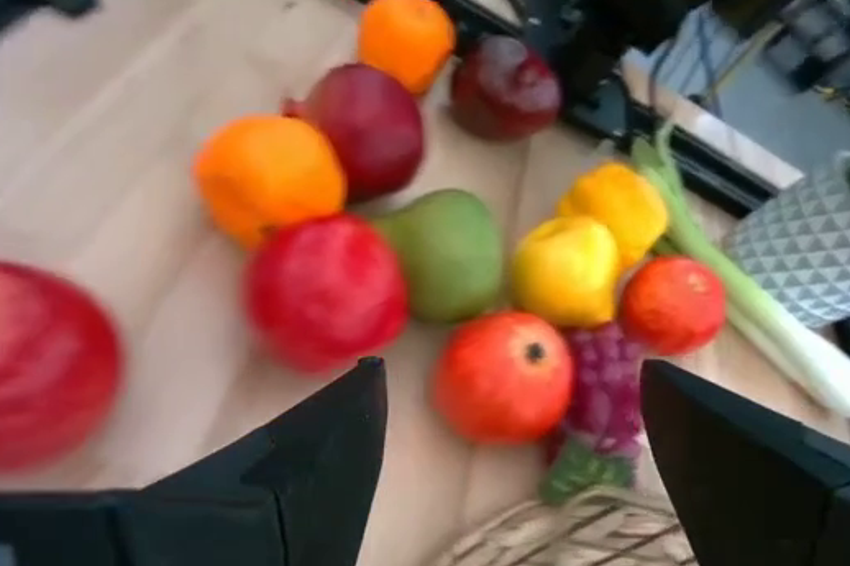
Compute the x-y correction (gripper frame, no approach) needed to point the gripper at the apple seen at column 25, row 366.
left 16.0 cm, down 3.1 cm
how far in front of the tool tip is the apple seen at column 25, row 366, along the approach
5.9 cm
